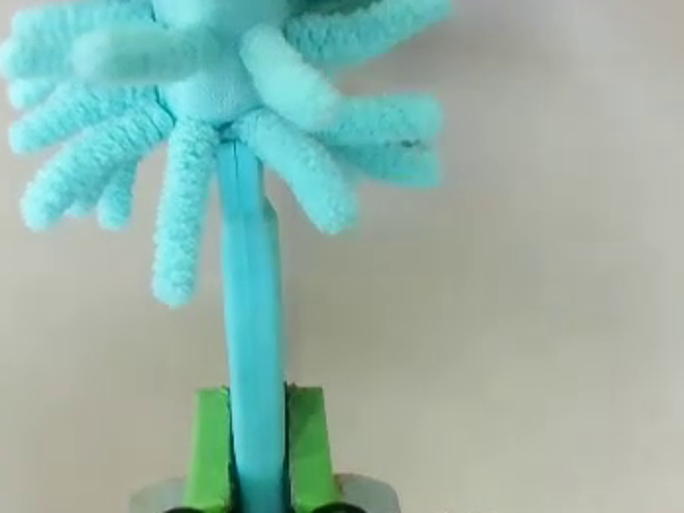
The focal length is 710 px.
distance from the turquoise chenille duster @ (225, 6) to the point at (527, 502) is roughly eight inches
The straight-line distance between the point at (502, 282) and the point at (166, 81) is six inches.
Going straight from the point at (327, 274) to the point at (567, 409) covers four inches.
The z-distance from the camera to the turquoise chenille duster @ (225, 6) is four inches.
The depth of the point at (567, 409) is nine inches.
